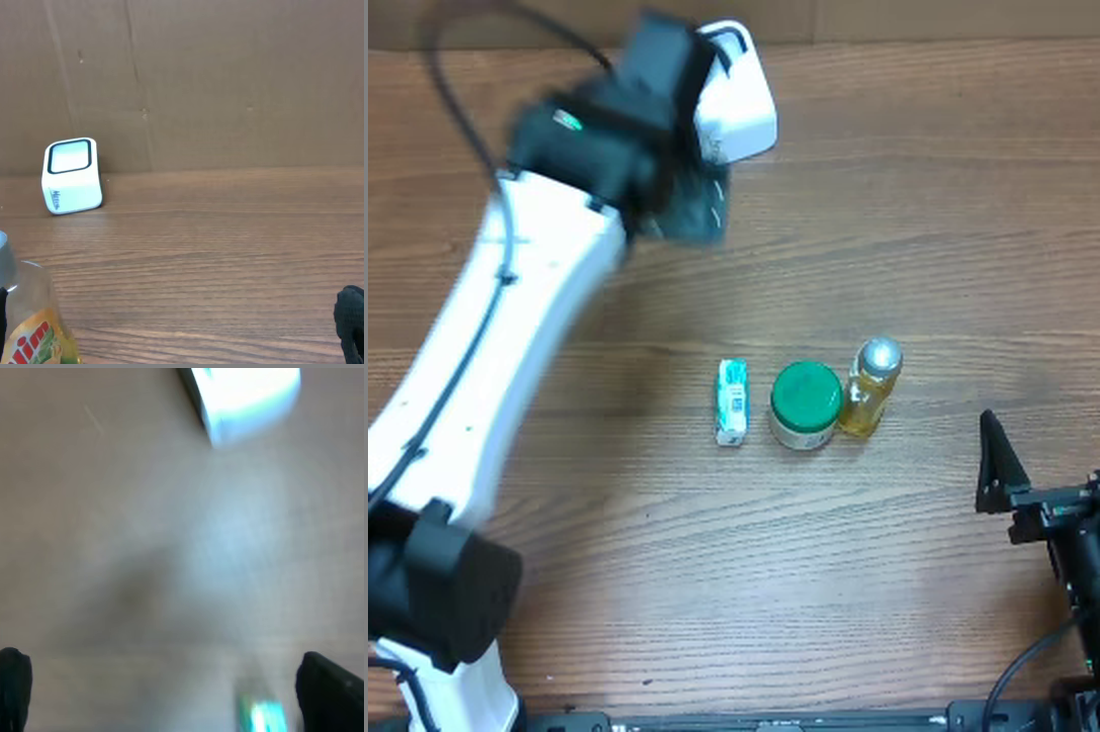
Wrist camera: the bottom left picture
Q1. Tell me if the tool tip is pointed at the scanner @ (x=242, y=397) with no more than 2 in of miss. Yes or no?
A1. No

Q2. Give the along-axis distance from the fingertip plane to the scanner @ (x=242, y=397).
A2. ~9.1 in

